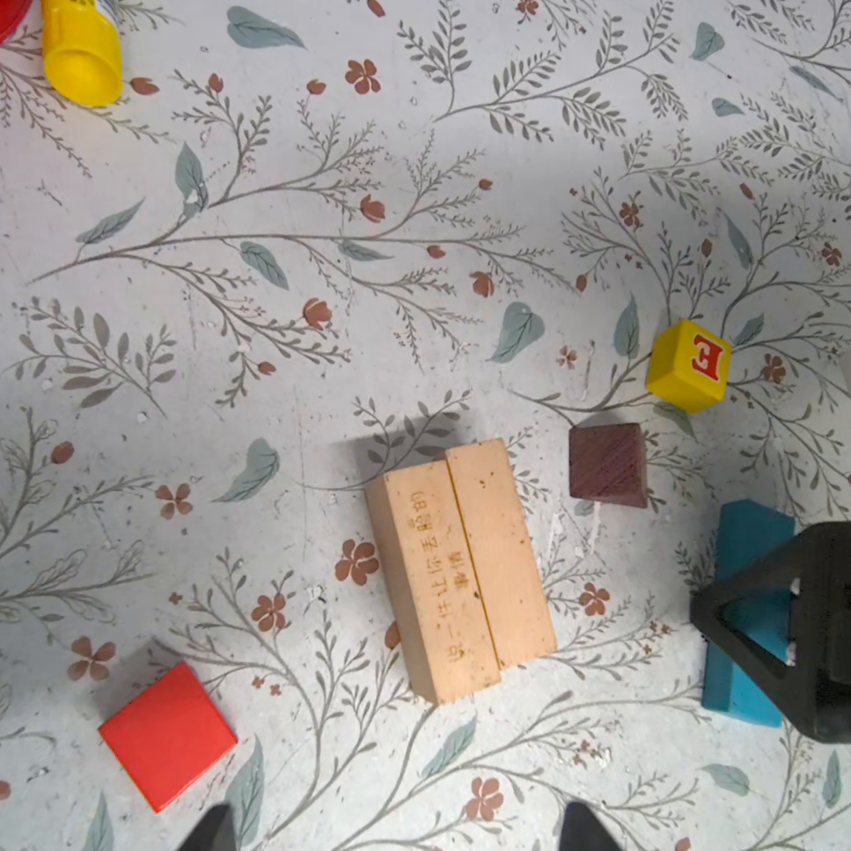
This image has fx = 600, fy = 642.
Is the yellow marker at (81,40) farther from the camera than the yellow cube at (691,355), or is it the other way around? Comparing how far the yellow marker at (81,40) and the yellow cube at (691,355) are from the camera, the farther is the yellow cube.
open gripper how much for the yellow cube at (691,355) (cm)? The estimated width of the yellow cube at (691,355) is 3.6 centimetres.
